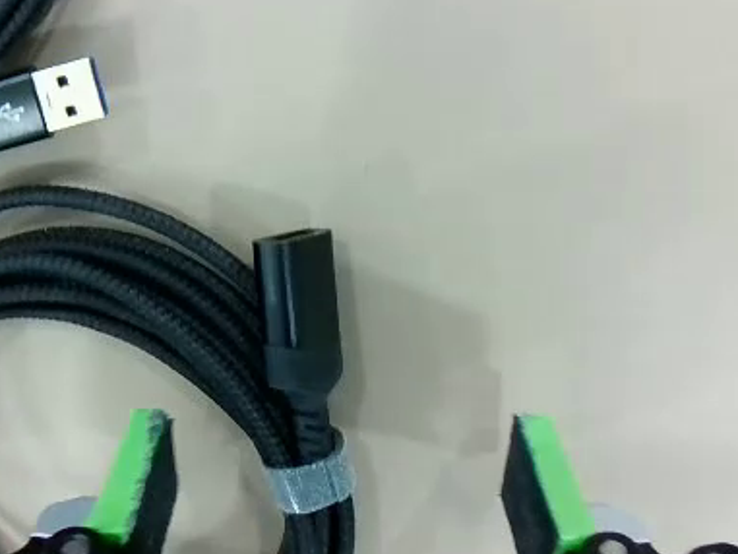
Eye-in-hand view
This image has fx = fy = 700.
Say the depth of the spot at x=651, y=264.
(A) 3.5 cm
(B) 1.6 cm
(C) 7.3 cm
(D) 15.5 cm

D

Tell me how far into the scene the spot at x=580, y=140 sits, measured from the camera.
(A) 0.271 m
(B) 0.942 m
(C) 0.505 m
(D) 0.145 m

D

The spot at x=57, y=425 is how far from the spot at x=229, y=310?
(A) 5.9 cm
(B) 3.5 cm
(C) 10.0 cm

A

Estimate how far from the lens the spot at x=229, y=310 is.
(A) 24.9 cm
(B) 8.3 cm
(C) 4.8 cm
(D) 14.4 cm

D

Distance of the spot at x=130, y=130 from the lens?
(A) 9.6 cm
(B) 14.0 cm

B

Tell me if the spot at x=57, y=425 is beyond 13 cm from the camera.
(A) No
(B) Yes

B

